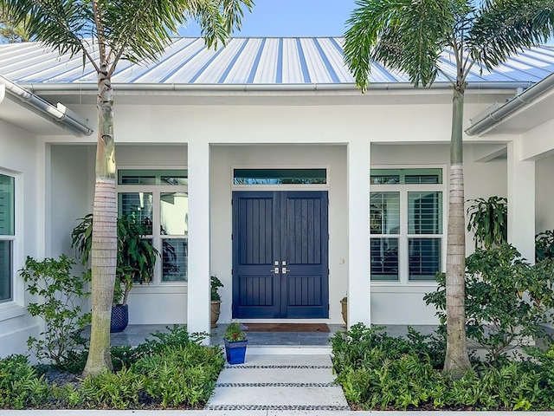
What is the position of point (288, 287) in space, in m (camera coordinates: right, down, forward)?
(0.20, 1.34, 8.04)

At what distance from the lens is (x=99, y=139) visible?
4922 mm

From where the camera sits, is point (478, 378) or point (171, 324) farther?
point (171, 324)

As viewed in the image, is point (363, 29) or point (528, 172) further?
point (528, 172)

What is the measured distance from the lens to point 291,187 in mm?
8070

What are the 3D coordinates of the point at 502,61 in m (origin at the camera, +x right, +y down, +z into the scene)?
(2.44, -1.59, 5.14)

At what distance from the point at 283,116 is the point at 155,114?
1698mm

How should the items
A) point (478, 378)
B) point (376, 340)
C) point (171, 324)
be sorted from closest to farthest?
point (478, 378), point (376, 340), point (171, 324)

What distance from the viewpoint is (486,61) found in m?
5.09

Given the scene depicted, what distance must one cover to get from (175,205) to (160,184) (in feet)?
1.45

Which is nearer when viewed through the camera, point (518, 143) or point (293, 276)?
point (518, 143)

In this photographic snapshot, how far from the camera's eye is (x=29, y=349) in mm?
5625

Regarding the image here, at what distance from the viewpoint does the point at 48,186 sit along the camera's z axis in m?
6.46

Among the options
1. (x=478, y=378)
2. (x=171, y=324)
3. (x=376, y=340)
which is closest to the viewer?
(x=478, y=378)

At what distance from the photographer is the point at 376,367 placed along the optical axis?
498 centimetres

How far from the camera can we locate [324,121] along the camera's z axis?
6.27 m

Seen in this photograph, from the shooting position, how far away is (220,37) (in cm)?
553

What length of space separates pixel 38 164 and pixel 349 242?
428cm

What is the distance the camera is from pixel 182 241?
8047mm

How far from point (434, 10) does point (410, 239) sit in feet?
14.6

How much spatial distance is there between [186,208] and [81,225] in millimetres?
1708

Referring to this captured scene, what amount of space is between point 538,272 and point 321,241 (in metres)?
3.75

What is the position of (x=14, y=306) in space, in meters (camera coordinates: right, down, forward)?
(-3.22, 1.20, 5.82)
